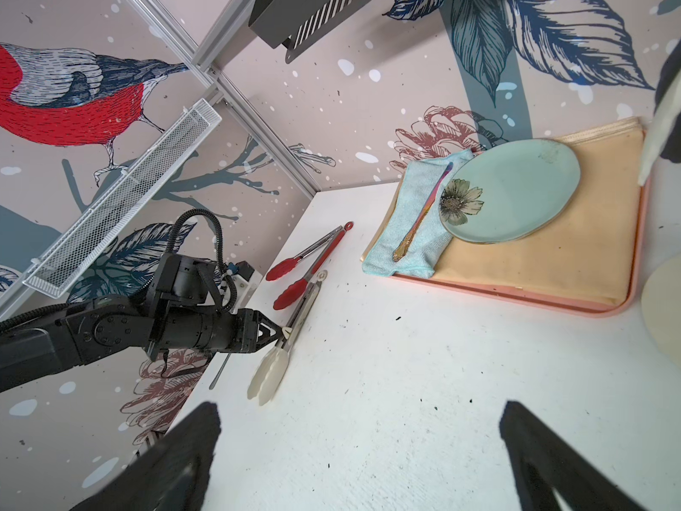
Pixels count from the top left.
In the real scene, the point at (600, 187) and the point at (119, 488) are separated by 19.3 in, point to point.
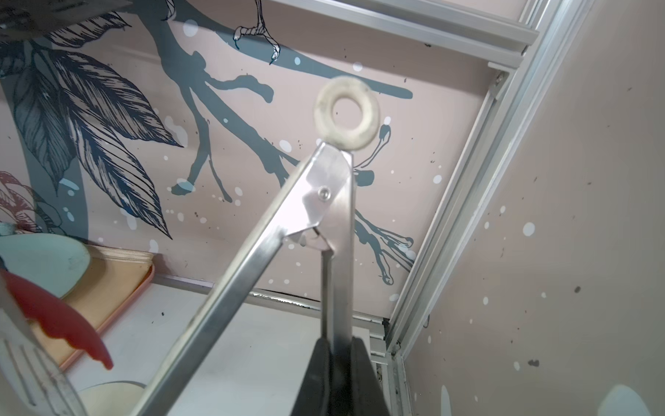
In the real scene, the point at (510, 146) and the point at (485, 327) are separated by 7.3 in, point to point.
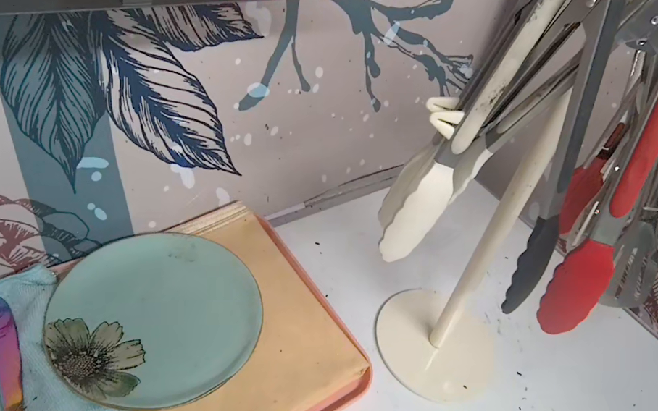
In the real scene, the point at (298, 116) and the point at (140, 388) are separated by 14.2 in, point to point.
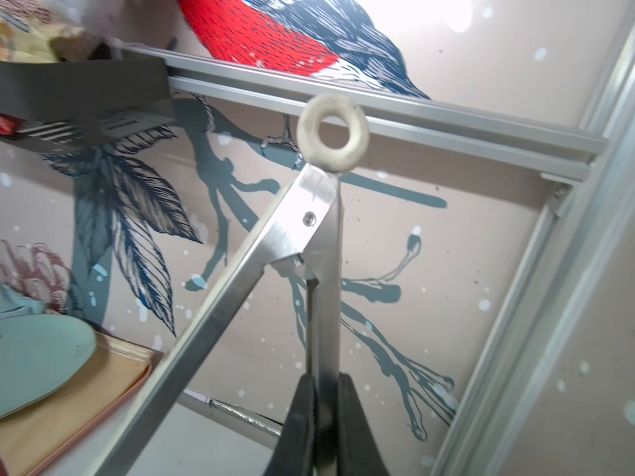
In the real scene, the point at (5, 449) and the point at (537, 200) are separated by 23.8 in, point to point.
